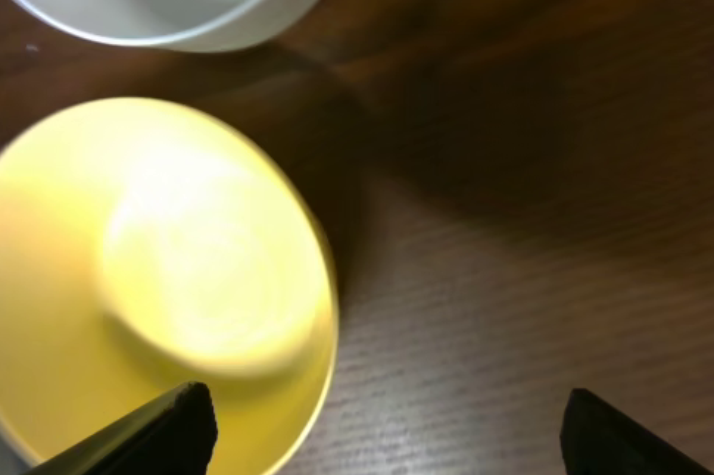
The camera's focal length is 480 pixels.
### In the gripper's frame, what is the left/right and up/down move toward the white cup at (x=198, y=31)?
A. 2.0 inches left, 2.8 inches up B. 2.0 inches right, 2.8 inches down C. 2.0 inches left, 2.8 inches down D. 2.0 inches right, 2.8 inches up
A. 2.0 inches left, 2.8 inches up

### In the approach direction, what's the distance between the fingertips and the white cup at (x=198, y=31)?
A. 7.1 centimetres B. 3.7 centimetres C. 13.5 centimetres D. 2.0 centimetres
A. 7.1 centimetres

